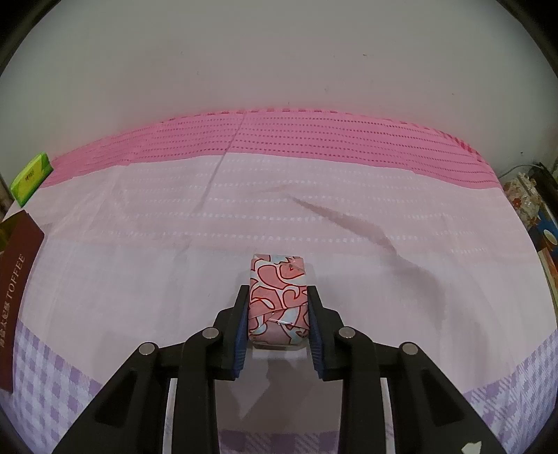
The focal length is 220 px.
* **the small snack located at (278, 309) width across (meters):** 0.027
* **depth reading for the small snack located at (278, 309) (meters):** 0.096
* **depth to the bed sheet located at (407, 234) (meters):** 0.157
